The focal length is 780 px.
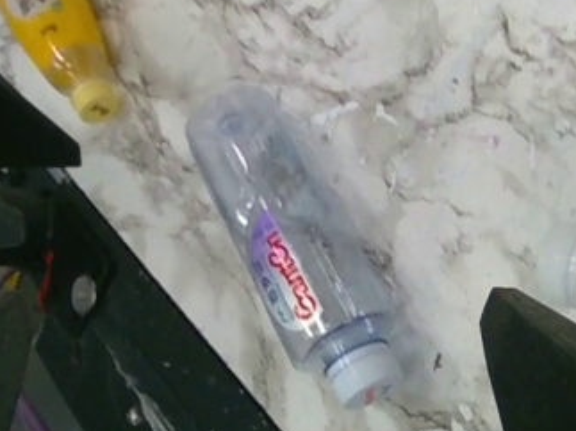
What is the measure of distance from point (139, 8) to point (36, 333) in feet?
0.870

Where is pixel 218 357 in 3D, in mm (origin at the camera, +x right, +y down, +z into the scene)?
(-42, 86, 473)

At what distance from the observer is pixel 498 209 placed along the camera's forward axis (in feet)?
1.159

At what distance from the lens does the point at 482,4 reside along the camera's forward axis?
37.1cm

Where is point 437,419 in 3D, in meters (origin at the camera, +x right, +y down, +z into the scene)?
(0.070, 0.095, 0.362)

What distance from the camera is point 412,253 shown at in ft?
1.254

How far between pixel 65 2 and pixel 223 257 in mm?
242

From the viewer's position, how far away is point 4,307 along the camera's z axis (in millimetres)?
135

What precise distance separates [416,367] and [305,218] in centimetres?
9.2

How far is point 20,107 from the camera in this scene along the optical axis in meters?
0.377

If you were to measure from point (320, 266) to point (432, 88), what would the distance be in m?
0.107

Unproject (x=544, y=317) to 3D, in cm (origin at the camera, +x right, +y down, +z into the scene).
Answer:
(4.0, 1.6, 12.1)

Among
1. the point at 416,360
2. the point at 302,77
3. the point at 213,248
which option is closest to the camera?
the point at 416,360

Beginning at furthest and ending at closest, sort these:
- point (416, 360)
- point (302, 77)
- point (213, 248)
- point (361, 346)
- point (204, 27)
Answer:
point (204, 27) → point (213, 248) → point (302, 77) → point (416, 360) → point (361, 346)

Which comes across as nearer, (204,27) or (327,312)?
(327,312)

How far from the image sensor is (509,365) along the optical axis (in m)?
0.134

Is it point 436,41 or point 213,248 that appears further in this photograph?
point 213,248

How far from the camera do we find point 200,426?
47.3 cm

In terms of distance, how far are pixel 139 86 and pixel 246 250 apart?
223 millimetres

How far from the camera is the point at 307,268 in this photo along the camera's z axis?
361 mm

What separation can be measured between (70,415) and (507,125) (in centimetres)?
38.3

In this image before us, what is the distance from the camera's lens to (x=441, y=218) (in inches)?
14.72
